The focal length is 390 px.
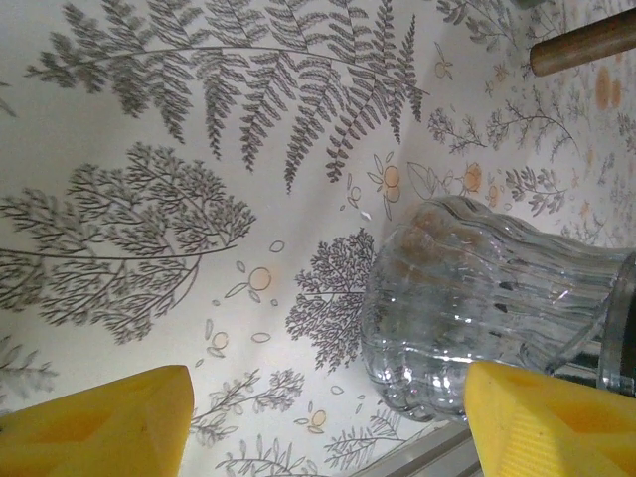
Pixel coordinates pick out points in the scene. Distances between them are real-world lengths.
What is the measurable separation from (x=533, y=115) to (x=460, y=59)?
0.096 meters

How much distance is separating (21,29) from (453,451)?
289 mm

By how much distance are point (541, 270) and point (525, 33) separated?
0.658 feet

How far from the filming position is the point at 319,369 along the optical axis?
16.7 centimetres

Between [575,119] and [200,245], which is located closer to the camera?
[200,245]

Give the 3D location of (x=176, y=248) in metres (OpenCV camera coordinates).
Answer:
(-0.046, 0.003, 0.123)

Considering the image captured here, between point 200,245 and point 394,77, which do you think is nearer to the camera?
point 200,245

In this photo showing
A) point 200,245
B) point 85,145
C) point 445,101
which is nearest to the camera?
point 85,145

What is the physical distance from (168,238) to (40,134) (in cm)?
4.3

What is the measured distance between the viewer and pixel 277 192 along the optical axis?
14.5 centimetres

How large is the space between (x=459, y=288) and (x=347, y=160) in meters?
0.069

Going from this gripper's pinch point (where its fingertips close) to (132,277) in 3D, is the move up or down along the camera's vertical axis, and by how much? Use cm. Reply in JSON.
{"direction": "up", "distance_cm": 2.3}

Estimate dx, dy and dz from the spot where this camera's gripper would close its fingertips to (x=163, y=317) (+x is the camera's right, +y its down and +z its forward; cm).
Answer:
(-5.2, -0.9, 2.9)

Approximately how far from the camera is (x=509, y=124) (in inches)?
9.89

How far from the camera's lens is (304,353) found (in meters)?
0.161

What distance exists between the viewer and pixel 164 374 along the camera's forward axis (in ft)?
0.273

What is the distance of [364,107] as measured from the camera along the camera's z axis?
0.553ft

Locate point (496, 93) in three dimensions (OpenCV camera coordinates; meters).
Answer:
(0.108, -0.090, 0.237)

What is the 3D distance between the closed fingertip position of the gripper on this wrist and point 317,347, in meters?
0.072

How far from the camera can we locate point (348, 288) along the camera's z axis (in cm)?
17.3

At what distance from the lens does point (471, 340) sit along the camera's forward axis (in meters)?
0.134

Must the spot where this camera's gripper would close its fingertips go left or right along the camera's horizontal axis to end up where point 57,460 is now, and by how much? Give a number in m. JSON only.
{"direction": "left", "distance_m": 0.041}

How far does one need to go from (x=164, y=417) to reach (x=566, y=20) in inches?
14.49

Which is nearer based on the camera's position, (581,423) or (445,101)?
(581,423)

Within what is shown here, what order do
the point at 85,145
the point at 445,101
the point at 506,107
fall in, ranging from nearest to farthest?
the point at 85,145
the point at 445,101
the point at 506,107

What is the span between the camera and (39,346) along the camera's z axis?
0.337 ft

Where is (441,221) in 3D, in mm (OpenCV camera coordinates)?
(52, -8, 168)
